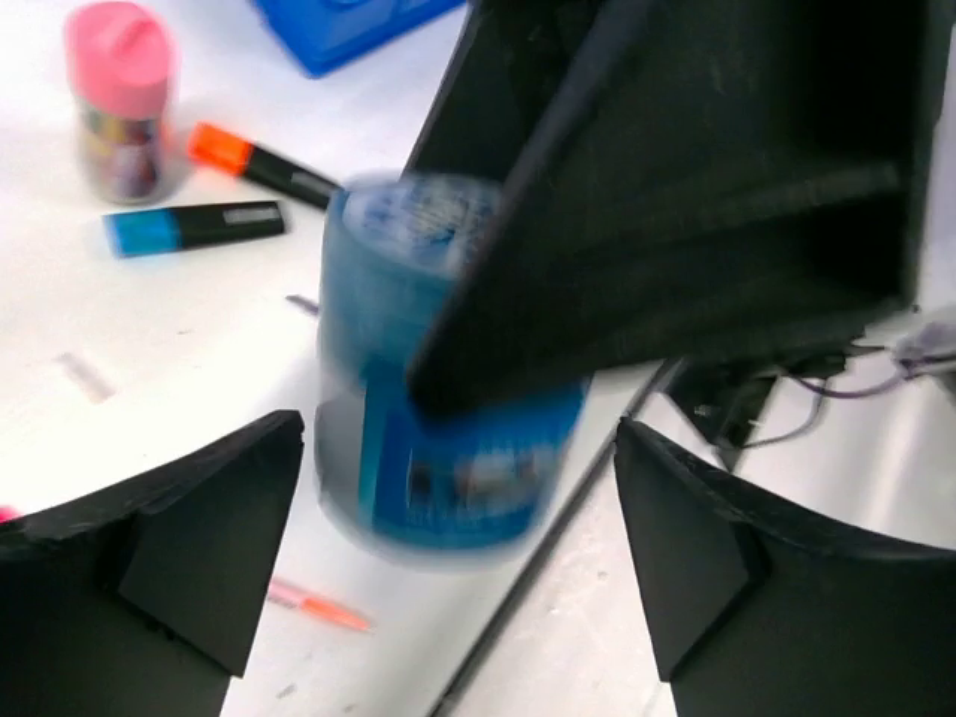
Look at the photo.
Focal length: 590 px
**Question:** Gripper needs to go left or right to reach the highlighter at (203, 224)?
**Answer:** My answer: left.

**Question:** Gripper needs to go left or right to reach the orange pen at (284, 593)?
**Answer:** My answer: left.

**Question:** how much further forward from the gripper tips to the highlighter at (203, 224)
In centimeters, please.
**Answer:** 21.8 centimeters in the pointing direction.

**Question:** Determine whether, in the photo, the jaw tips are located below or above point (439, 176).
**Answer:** In the photo, the jaw tips are below point (439, 176).

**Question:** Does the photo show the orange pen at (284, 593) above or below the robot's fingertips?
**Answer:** In the photo, the orange pen at (284, 593) is below the robot's fingertips.

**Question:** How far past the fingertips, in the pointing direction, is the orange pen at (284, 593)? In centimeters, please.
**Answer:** Close to 3.4 centimeters.

